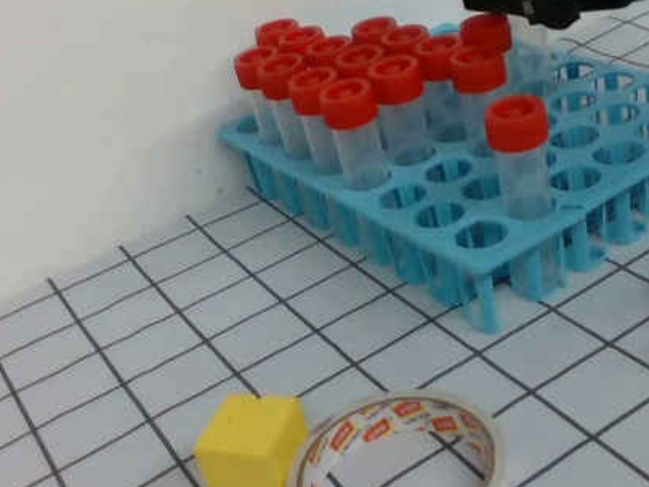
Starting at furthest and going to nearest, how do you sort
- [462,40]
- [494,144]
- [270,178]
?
[270,178], [462,40], [494,144]

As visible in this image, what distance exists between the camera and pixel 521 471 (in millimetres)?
403

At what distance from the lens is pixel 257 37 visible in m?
0.62

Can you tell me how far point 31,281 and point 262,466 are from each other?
28.2 cm

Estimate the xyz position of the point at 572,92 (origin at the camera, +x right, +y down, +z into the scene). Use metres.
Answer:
(0.147, -0.090, 0.571)

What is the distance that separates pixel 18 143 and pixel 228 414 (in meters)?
0.25

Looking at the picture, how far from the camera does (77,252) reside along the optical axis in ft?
2.08

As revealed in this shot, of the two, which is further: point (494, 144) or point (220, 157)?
point (220, 157)

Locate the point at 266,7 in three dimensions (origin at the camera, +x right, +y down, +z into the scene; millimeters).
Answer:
(-37, -153, 637)

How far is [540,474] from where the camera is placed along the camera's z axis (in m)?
0.40

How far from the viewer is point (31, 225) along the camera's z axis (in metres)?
0.61

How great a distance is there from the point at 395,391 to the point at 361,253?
0.16 m

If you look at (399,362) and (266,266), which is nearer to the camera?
(399,362)

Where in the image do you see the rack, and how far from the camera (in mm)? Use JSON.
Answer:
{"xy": [635, 125], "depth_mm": 518}

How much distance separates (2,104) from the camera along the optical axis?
575 millimetres

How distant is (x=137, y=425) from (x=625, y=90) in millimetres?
325

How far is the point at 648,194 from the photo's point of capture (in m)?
0.52

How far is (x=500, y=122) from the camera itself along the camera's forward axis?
1.483 ft
